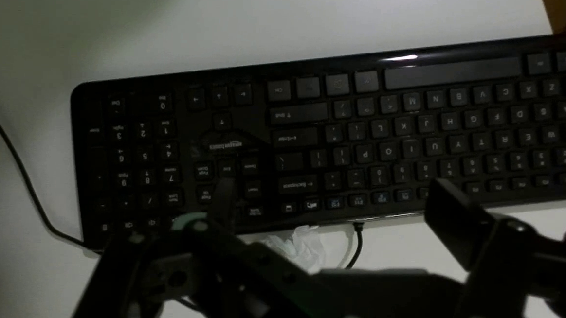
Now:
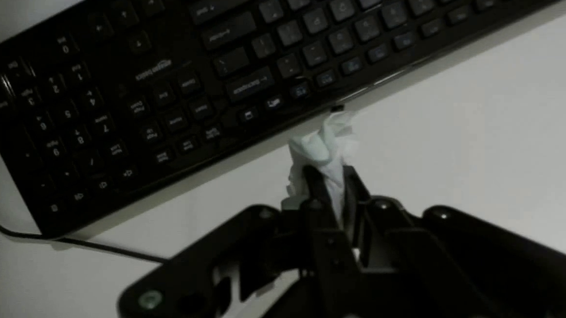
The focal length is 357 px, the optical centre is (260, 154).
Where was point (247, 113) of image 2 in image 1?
[288, 206]
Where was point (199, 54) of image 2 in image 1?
[266, 147]
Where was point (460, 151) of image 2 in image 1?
hidden
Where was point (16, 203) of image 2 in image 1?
[69, 207]
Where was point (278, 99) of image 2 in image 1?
[316, 204]
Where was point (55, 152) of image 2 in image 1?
[123, 182]
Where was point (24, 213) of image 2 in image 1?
[72, 218]
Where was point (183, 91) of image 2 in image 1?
[243, 171]
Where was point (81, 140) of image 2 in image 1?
[147, 181]
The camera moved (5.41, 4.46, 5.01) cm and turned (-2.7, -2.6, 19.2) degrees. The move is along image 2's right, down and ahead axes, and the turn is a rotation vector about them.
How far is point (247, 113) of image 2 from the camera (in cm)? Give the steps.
Same point in image 1: (288, 206)
Lens distortion: small
With the camera's turn undone = (288, 206) rotated by (2.7, 2.6, -19.2) degrees = (317, 175)
Shift in x = 317 - 247 = 70 px
Pixels from centre = 317 - 260 = 57 px
Depth = (focal length * move right - pixels from centre * move ahead) / shift = (357 * 5.41 - 57 * 5.01) / 70 = (1931.37 - 285.57) / 70 = 1645.8 / 70 = 23.5 cm
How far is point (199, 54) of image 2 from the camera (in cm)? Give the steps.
Same point in image 1: (266, 147)
Lens distortion: small
With the camera's turn undone = (266, 147) rotated by (2.7, 2.6, -19.2) degrees = (277, 126)
Shift in x = 277 - 199 = 78 px
Pixels from centre = 277 - 260 = 17 px
Depth = (focal length * move right - pixels from centre * move ahead) / shift = (357 * 5.41 - 17 * 5.01) / 78 = (1931.37 - 85.17) / 78 = 1846.2 / 78 = 23.7 cm
